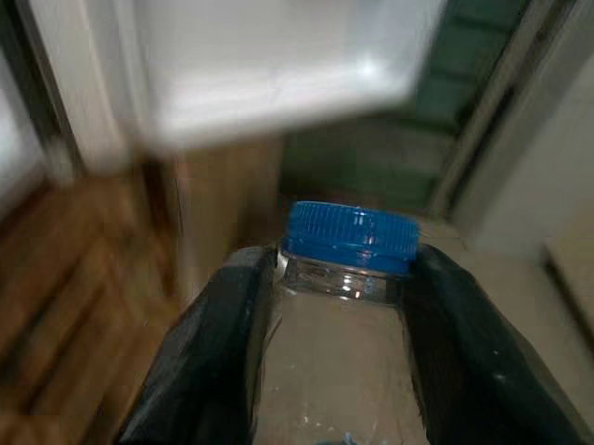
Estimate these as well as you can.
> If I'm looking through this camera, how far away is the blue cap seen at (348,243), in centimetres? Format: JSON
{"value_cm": 8.6}
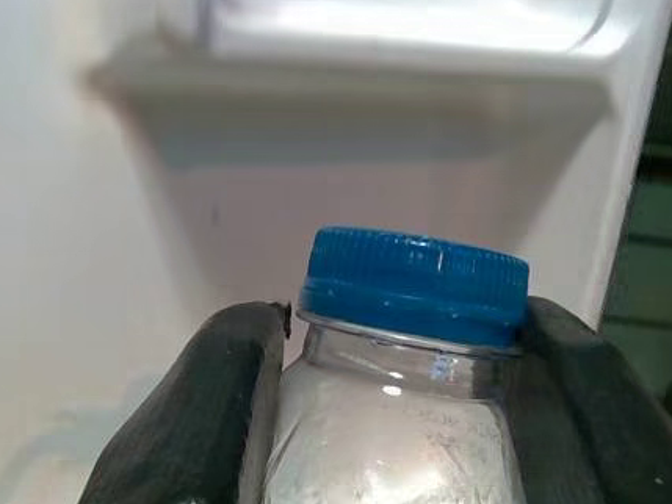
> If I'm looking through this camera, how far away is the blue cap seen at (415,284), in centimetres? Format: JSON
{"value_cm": 8.2}
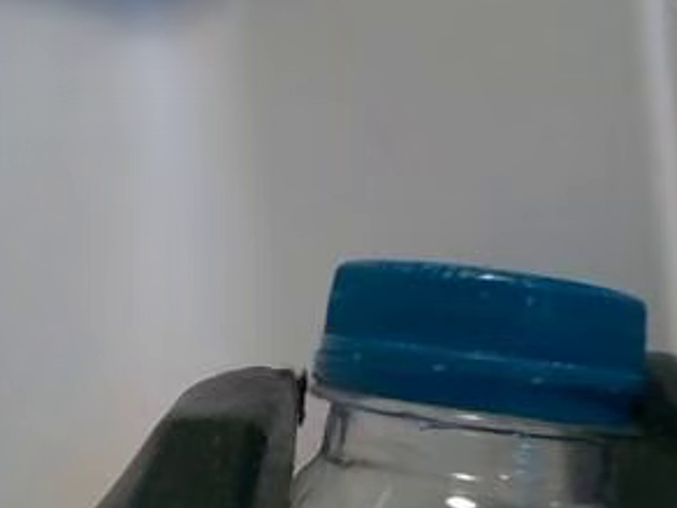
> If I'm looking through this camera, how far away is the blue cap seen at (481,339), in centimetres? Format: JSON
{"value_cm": 8.1}
